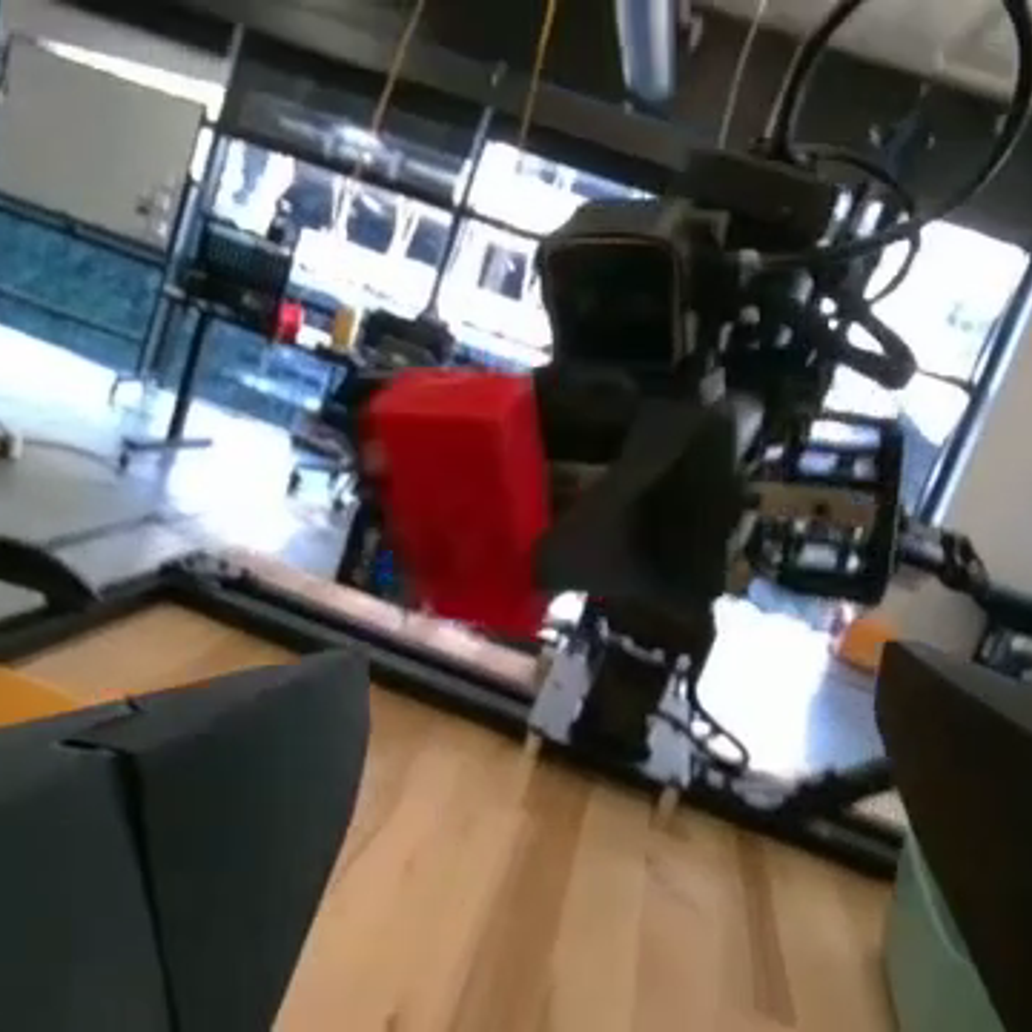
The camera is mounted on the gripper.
Q: Planning a pinch grasp on the red block at 451,419: how wide is it? I need it in mm.
A: Approximately 39 millimeters
Q: How long is the red block at 451,419 from one end to the other? I need it in mm.
A: Approximately 58 millimeters
